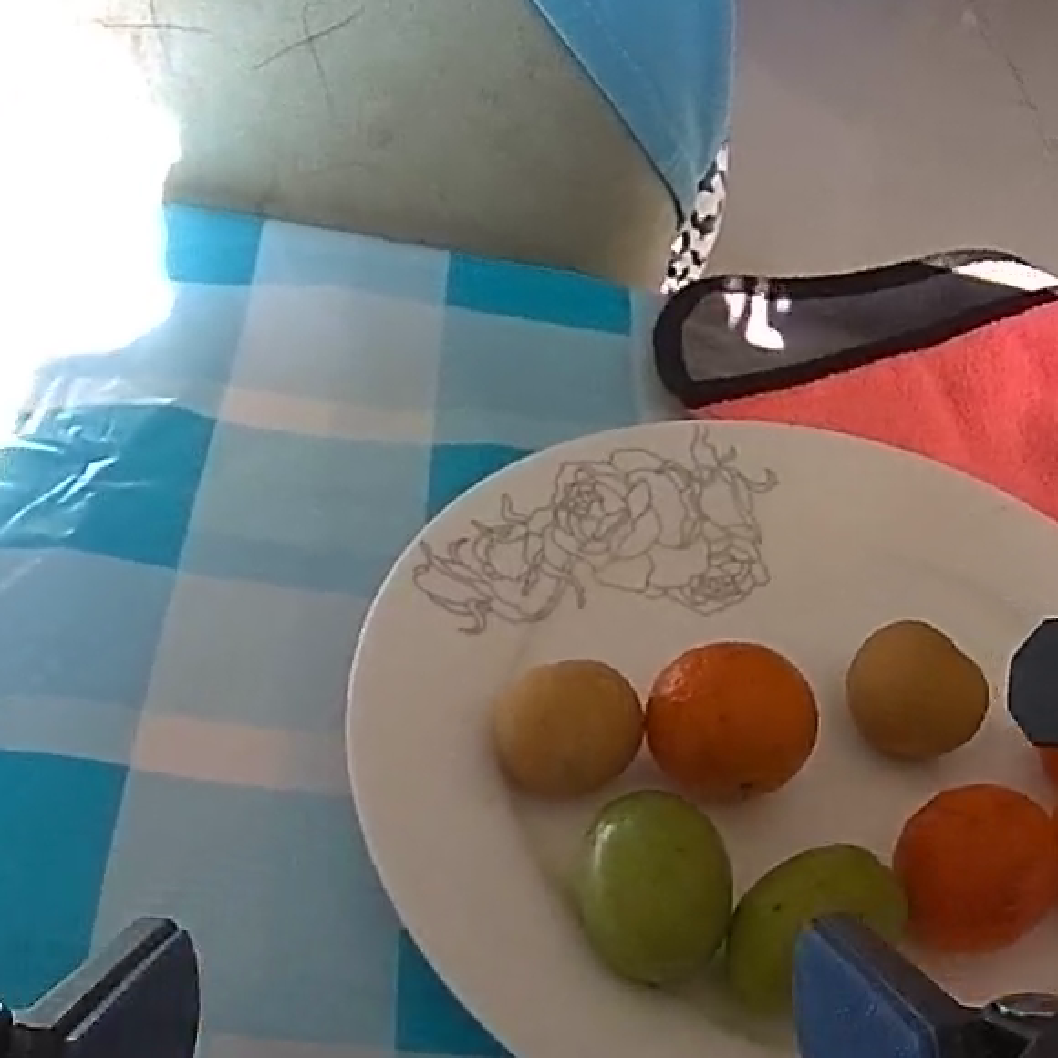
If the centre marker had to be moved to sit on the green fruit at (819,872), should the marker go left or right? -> Right.
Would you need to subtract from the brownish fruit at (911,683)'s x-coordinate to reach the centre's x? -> Yes.
